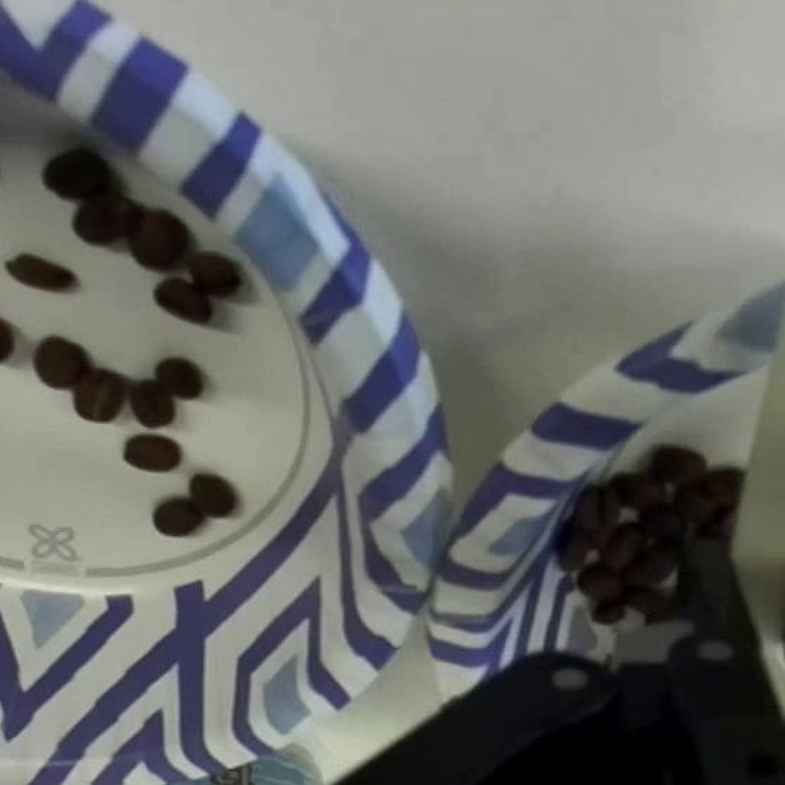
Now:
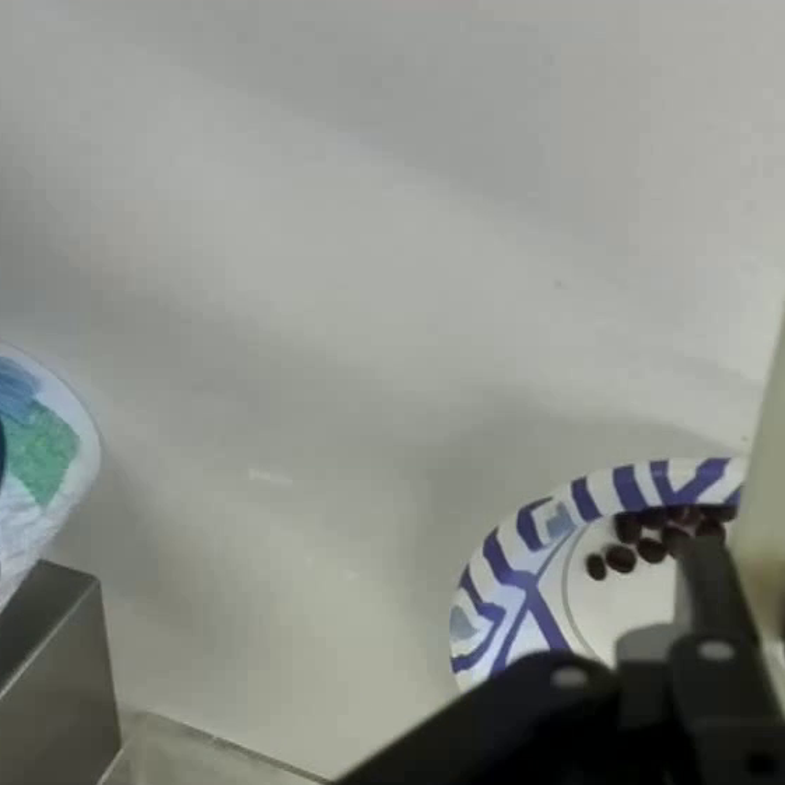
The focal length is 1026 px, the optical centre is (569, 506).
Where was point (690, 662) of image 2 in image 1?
on the gripper
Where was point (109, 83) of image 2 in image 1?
out of view
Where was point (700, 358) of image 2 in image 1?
out of view
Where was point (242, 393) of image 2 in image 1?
out of view
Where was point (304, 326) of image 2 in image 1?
out of view
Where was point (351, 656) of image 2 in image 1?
out of view
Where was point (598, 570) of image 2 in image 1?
out of view
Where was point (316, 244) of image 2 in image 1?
out of view
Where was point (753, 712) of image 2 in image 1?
on the gripper
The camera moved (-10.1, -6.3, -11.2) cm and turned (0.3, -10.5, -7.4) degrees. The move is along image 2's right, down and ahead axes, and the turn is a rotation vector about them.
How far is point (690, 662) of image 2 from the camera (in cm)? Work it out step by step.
Same point in image 1: it moves with the camera, so can't triangulate
Depth ≈ 12.7 cm
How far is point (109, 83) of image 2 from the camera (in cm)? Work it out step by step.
Same point in image 1: out of view, so can't triangulate
Depth ≈ 24.2 cm
